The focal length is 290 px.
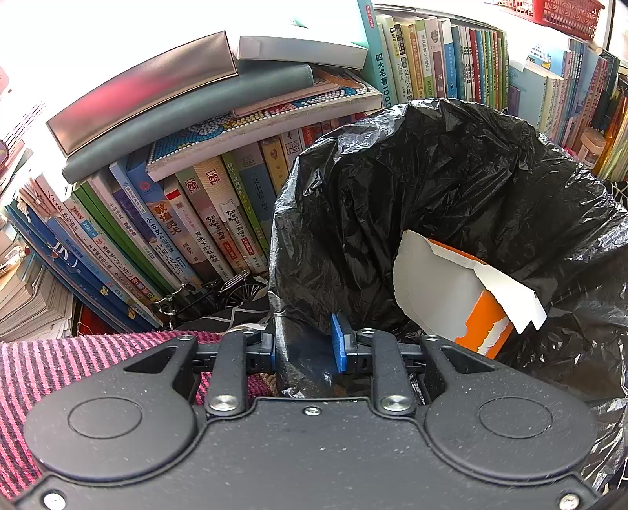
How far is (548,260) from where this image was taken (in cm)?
20.8

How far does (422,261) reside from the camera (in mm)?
291

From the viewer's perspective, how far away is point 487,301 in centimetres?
24.6

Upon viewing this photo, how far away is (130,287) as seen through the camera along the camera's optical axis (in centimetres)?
26.3

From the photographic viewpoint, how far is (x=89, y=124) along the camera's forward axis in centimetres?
16.2

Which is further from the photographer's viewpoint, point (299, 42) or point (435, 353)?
point (299, 42)

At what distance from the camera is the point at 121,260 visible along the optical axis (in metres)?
0.24

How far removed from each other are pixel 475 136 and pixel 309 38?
0.524 feet

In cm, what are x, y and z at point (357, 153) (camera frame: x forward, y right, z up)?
(16.8, 2.8, 6.0)

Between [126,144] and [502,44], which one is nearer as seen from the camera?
[126,144]

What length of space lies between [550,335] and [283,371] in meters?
0.26

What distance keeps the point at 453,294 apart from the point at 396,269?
0.222ft

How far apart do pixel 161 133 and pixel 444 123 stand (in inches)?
8.75

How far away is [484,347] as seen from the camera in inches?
9.27

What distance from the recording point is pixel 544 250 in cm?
21.0

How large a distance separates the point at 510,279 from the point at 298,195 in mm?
229

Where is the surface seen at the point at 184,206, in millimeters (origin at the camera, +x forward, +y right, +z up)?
(242, -115, 41)

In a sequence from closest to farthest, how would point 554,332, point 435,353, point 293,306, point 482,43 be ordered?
point 435,353, point 293,306, point 554,332, point 482,43

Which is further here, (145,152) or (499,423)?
(145,152)

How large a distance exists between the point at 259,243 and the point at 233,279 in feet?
0.18

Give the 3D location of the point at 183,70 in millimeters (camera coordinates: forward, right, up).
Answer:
(167, -93, 132)

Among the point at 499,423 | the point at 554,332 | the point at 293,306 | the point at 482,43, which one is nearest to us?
the point at 499,423

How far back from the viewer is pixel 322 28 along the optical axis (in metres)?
0.24
